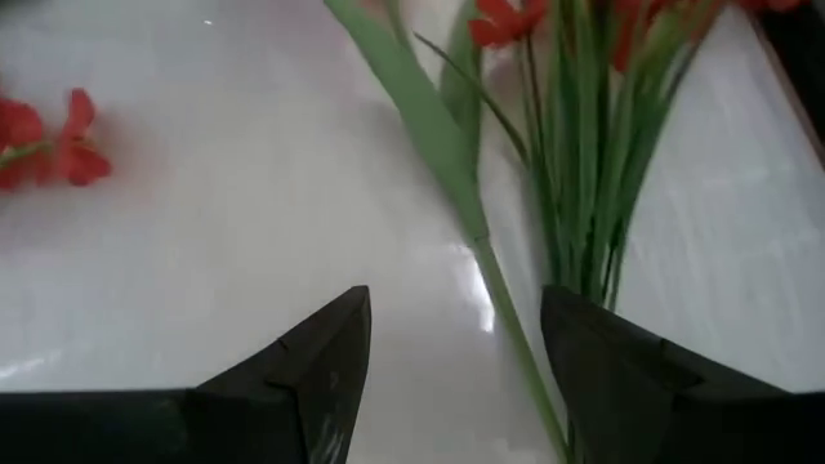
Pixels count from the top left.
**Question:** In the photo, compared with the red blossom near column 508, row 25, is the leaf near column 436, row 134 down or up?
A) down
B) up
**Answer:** A

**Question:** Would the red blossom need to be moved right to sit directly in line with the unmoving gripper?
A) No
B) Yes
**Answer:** A

